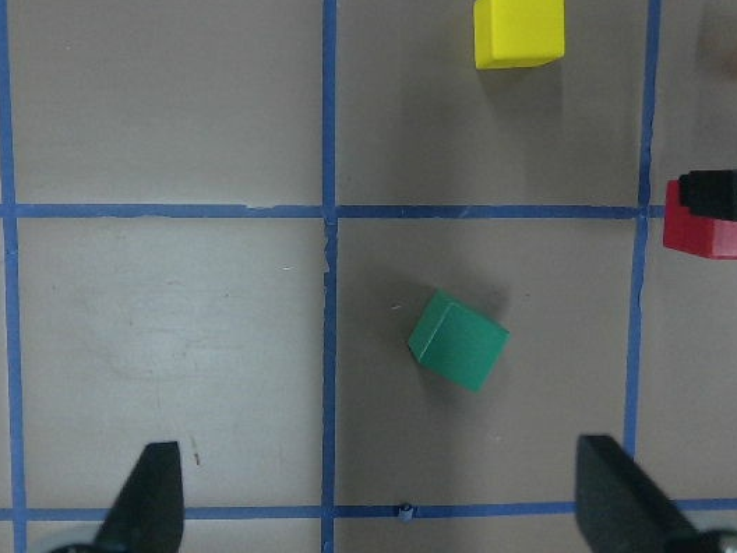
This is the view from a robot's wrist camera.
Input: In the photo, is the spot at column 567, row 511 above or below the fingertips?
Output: Below
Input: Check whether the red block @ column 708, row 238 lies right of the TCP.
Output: Yes
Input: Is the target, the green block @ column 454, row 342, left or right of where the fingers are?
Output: Right
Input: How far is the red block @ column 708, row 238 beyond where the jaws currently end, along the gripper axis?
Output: Around 0.258 meters
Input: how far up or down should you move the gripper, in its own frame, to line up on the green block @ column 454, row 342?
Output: Down 0.061 meters
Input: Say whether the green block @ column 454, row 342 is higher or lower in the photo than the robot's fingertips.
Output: Higher
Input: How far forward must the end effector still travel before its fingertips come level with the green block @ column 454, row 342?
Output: Around 0.287 meters
